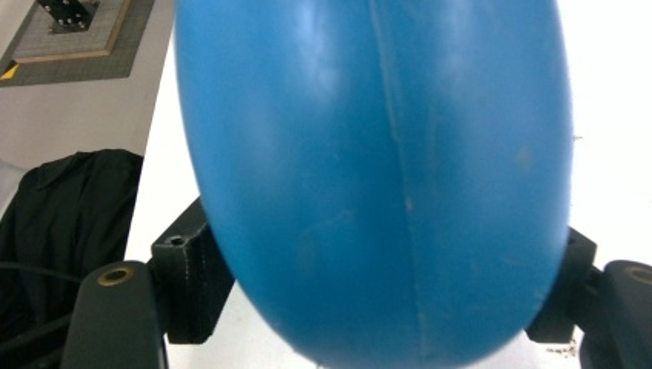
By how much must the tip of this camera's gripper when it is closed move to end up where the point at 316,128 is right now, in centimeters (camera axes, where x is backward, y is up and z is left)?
(6.7, 1.4, 1.0)

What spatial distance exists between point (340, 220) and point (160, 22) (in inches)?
65.38

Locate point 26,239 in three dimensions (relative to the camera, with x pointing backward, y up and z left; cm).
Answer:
(-33.6, -5.6, 30.3)

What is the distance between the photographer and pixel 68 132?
1.195 meters

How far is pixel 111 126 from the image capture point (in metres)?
1.181

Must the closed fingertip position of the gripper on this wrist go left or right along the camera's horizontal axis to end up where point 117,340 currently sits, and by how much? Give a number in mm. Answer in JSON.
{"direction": "left", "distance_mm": 41}

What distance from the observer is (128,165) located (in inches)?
15.14

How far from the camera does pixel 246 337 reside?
180mm

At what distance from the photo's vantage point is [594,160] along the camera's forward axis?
0.197 m

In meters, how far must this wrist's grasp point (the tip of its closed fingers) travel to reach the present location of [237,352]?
0.120

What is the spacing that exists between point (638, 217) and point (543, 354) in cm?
9.4

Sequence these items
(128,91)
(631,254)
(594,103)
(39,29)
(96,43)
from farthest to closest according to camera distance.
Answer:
(39,29), (96,43), (128,91), (594,103), (631,254)

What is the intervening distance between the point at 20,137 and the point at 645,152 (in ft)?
5.430

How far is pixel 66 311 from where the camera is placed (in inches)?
13.26

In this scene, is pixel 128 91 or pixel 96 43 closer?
pixel 128 91

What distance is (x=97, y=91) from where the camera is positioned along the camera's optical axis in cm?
126.7

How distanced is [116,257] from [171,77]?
0.199 metres

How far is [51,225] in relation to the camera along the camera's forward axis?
34.5 cm

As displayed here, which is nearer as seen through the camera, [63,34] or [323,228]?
[323,228]

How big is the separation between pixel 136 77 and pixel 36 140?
0.412 meters

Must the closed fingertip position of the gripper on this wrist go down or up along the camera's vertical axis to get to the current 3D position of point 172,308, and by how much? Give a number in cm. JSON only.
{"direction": "down", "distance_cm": 2.0}

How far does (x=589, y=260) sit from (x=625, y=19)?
265 millimetres

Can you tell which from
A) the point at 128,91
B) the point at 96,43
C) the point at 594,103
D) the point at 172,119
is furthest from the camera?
the point at 96,43

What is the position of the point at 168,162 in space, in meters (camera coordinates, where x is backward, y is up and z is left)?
(-0.238, 0.016, 0.112)

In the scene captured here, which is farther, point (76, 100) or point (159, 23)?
point (159, 23)

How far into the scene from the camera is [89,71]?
1.321 m

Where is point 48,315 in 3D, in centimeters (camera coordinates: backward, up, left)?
(-32.6, -13.0, 27.2)
